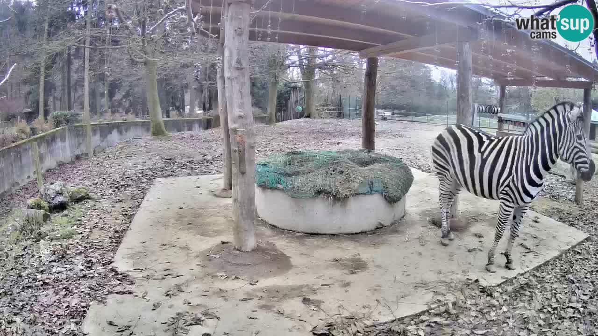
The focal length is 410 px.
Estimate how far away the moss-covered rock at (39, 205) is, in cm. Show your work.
Endpoints: (26, 204), (48, 208)
Real size ~ 37.4 cm
Size in pixels = sqrt((48 - 26)**2 + (208 - 204)**2) = 22 px
Depth = focal length * real size / size in pixels = 410 * 37.4 / 22 = 697.0 cm
